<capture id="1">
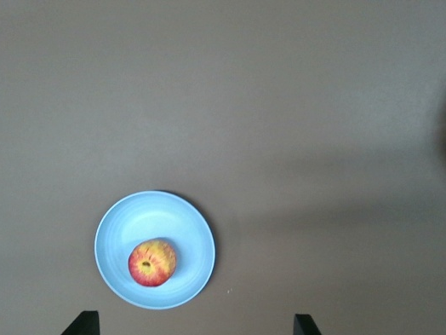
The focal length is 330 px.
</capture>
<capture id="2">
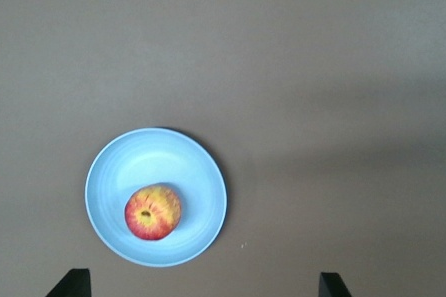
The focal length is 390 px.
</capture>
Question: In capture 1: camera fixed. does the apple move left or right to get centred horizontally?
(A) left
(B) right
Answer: (B) right

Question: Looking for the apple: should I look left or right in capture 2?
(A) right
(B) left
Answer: (B) left

